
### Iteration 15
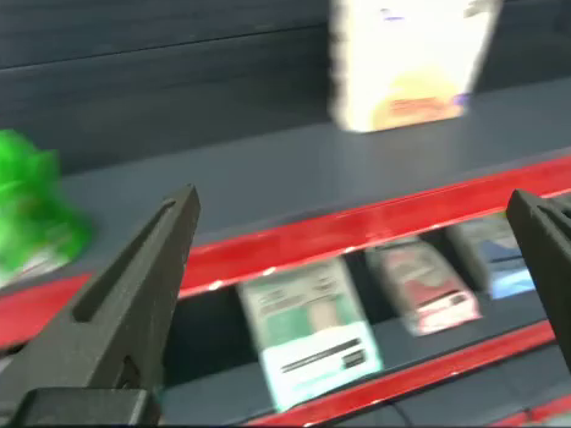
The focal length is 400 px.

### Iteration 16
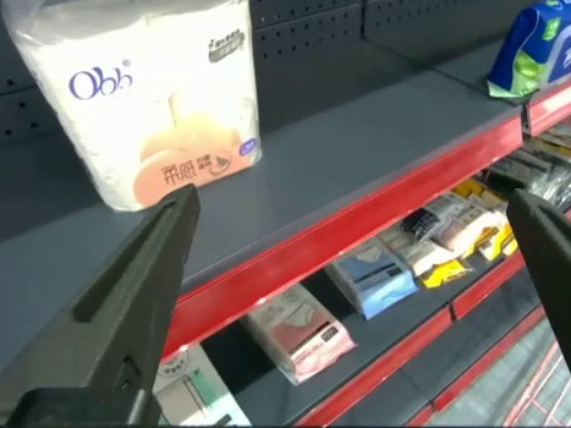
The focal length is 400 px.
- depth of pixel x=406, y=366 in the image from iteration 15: 65.6 cm.

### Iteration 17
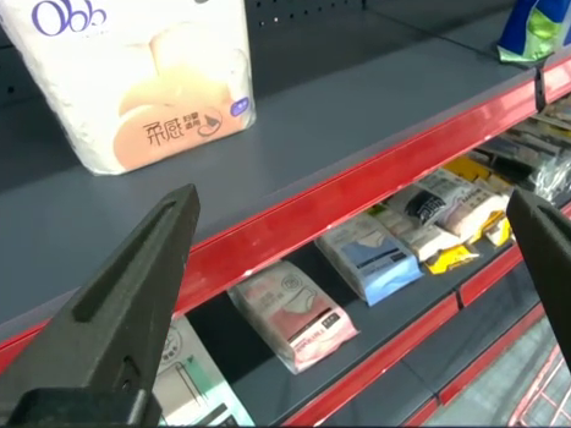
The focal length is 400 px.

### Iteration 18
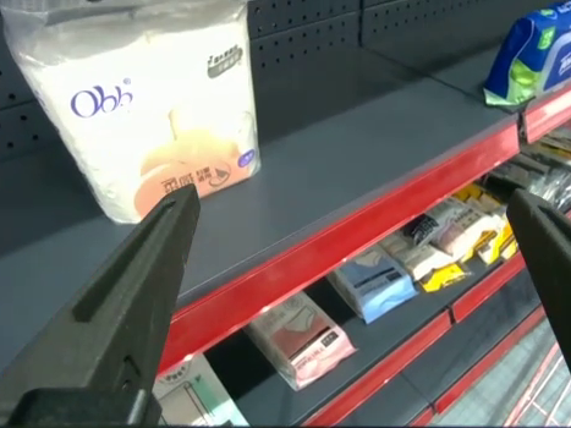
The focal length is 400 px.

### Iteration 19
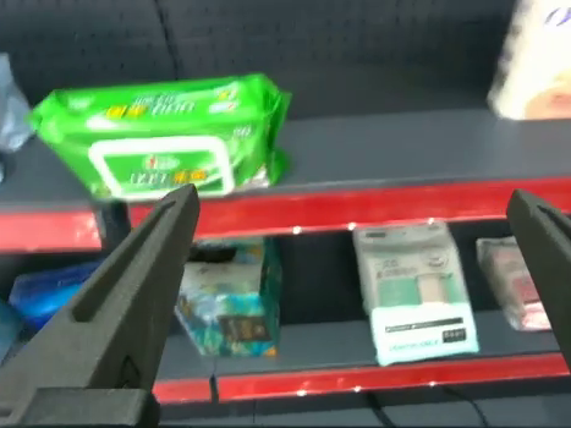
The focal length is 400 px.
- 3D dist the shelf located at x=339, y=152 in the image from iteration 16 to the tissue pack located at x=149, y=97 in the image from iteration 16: 18.6 cm.
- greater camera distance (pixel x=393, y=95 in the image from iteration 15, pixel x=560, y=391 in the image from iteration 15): Pixel x=560, y=391 in the image from iteration 15.
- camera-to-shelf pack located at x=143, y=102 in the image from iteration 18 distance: 32.1 cm.
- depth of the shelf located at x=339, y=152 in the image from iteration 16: 41.7 cm.
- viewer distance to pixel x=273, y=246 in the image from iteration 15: 36.2 cm.
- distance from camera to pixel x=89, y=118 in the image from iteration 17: 31.5 cm.
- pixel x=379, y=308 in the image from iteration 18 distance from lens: 73.1 cm.
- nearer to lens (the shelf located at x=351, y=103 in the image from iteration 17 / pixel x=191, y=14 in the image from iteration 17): Pixel x=191, y=14 in the image from iteration 17.
